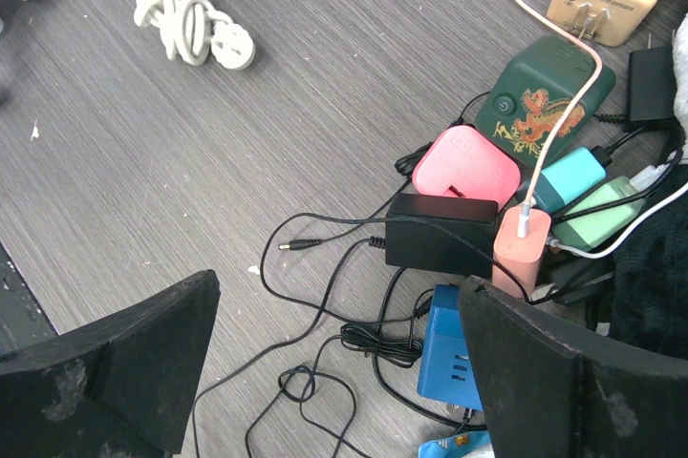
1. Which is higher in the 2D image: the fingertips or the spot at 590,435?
the fingertips
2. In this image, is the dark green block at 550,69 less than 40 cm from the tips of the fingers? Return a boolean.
true
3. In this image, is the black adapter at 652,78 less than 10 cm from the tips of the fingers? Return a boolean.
false
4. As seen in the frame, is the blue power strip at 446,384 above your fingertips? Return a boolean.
false
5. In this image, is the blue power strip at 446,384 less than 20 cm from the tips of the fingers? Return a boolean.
true
